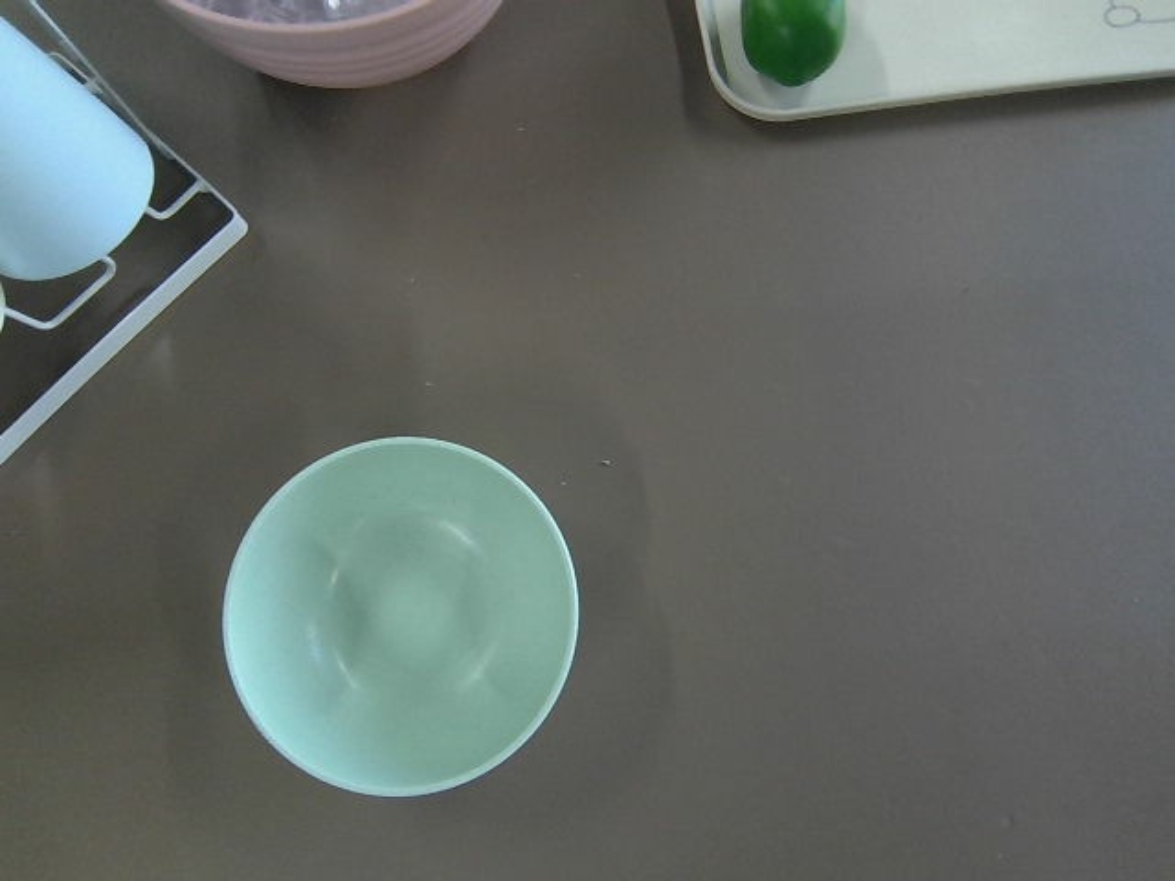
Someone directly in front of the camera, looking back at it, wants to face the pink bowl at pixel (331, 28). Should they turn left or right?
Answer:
right
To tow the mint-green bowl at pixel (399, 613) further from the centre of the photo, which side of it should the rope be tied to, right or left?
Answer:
left
